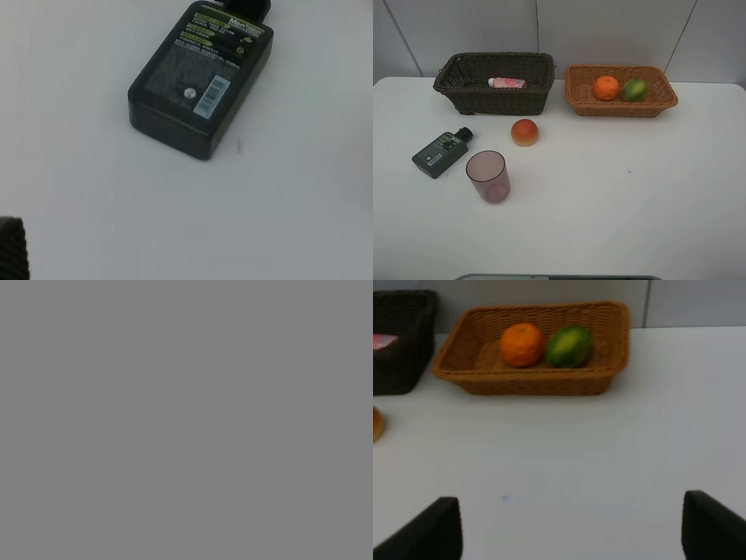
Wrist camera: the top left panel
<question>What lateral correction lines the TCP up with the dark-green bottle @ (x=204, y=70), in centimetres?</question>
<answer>0.8 cm to the left</answer>
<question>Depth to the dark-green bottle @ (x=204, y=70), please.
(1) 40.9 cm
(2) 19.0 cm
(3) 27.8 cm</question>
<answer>1</answer>
